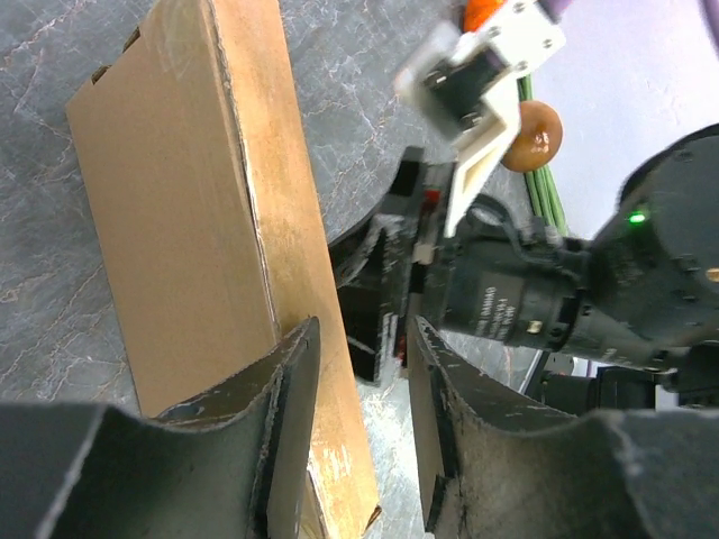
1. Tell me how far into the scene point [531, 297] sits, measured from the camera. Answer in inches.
7.6 in
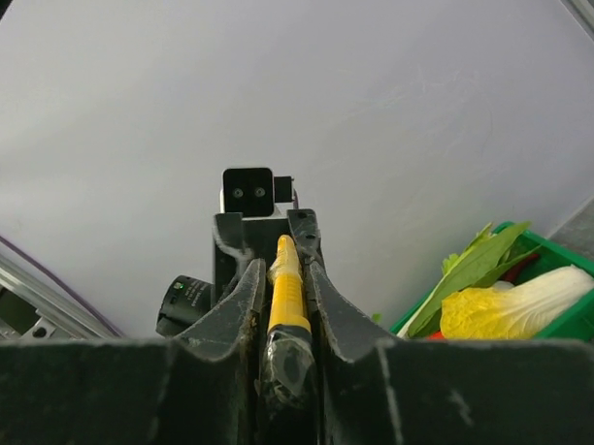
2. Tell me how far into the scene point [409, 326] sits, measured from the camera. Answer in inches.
26.7 in
